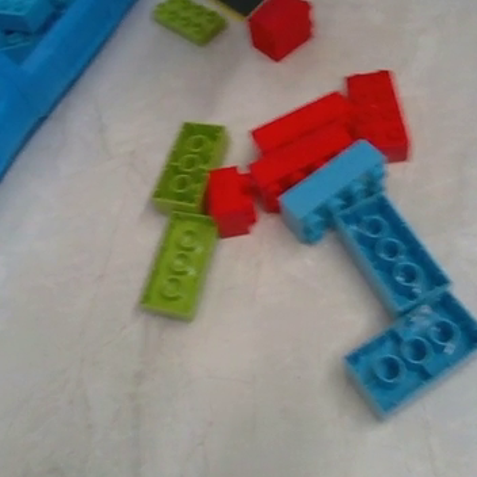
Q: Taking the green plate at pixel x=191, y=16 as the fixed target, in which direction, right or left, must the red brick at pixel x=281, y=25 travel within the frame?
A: left
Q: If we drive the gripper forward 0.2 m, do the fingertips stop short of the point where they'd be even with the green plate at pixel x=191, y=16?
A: yes
